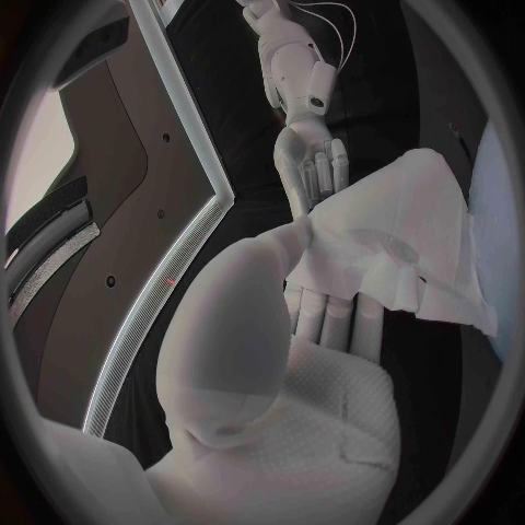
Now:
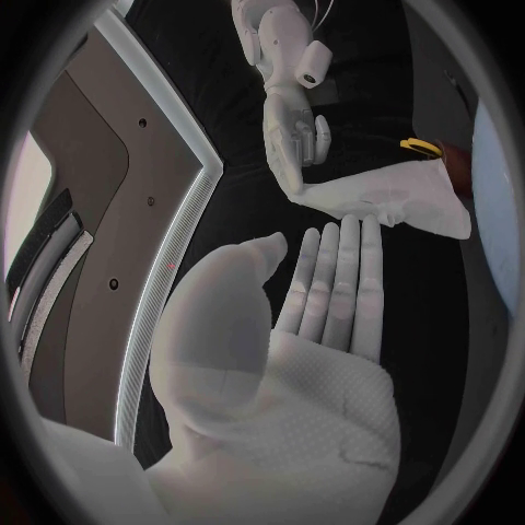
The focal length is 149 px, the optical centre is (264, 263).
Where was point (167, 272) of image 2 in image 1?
[165, 286]
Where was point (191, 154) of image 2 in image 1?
[206, 180]
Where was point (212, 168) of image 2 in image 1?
[224, 198]
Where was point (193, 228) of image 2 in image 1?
[197, 250]
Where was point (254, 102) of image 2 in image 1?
[270, 143]
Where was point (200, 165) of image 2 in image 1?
[213, 192]
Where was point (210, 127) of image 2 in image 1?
[227, 158]
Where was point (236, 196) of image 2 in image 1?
[242, 229]
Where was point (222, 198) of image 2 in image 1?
[229, 228]
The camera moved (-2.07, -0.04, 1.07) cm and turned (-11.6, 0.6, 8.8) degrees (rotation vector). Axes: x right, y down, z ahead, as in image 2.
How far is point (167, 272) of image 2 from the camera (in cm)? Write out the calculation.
In image 1: (165, 286)
Lens distortion: too large to triangulate
Depth by eye ~ 121.8 cm
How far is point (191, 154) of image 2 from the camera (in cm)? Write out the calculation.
In image 1: (206, 180)
Lens distortion: too large to triangulate
Depth by eye ~ 121.8 cm
